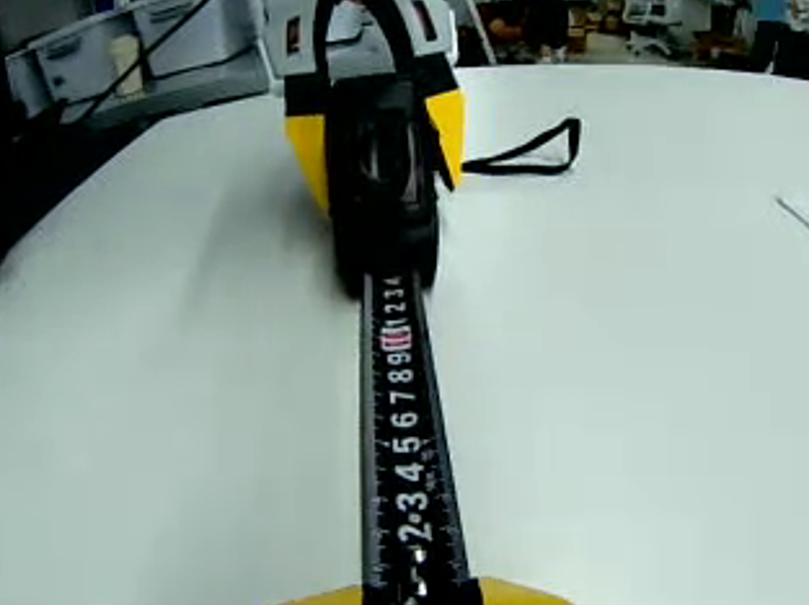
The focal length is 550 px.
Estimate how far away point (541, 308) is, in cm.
22.1
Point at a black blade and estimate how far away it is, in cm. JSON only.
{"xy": [414, 570], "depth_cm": 12.3}
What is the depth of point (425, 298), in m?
0.234
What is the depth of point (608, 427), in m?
0.168
